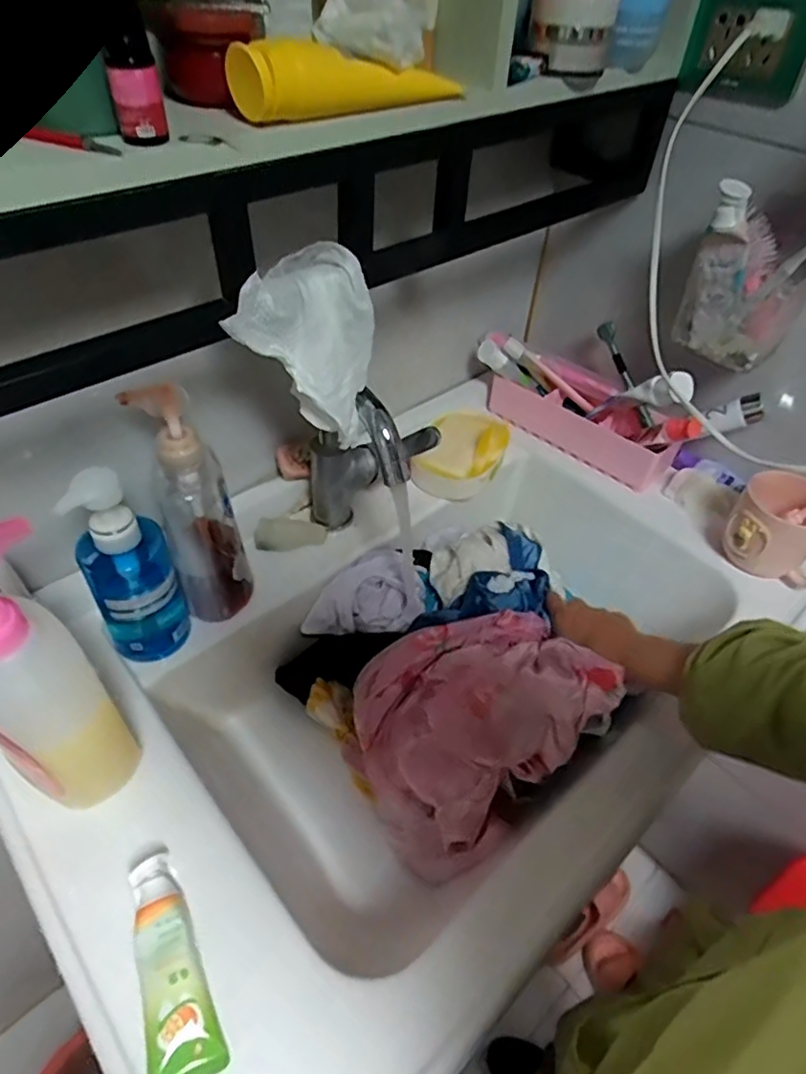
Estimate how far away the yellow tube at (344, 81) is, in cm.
37.9
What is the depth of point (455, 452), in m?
0.737
